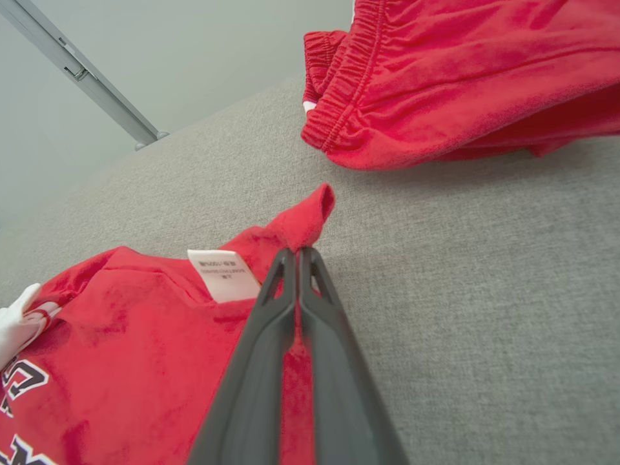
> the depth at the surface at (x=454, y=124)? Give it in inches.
The camera is separated from the surface at (x=454, y=124) by 4.9 inches.
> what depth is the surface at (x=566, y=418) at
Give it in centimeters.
The surface at (x=566, y=418) has a depth from the camera of 9.5 centimeters.
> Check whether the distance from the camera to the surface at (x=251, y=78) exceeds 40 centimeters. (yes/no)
yes
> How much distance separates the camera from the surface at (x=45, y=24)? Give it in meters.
The z-distance from the camera to the surface at (x=45, y=24) is 0.499 meters.
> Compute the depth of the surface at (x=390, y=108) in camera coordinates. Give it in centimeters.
The surface at (x=390, y=108) lies at roughly 15.1 centimeters from the camera.
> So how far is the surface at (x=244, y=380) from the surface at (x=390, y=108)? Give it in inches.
Straight-line distance, the surface at (x=244, y=380) to the surface at (x=390, y=108): 5.3 inches.
